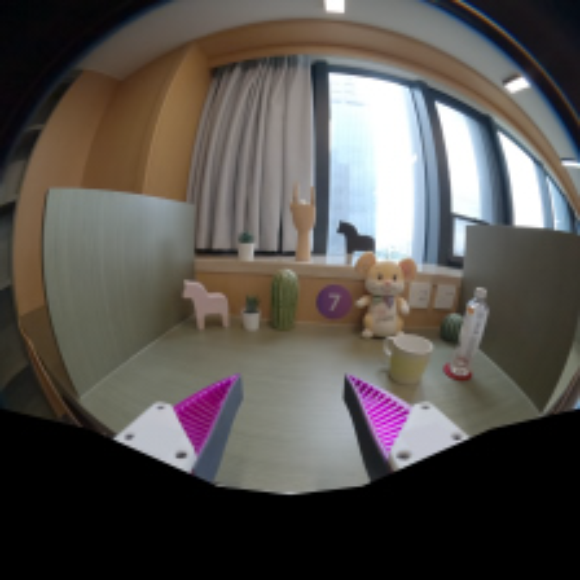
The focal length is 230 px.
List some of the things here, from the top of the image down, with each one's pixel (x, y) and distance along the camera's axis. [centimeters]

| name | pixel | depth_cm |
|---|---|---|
| gray curtain | [255, 135] | 91.6 |
| wooden hand model | [304, 216] | 77.9 |
| green cactus | [244, 236] | 75.2 |
| small potted plant | [244, 242] | 75.3 |
| black horse figurine | [353, 242] | 75.9 |
| mouse plush toy | [384, 280] | 60.5 |
| green cactus | [286, 280] | 66.2 |
| pink horse figurine | [203, 301] | 65.3 |
| green cactus | [252, 301] | 68.3 |
| small potted plant | [249, 317] | 67.9 |
| clear glass bottle | [475, 317] | 36.9 |
| round green cactus | [451, 324] | 57.9 |
| yellow mug | [407, 353] | 39.4 |

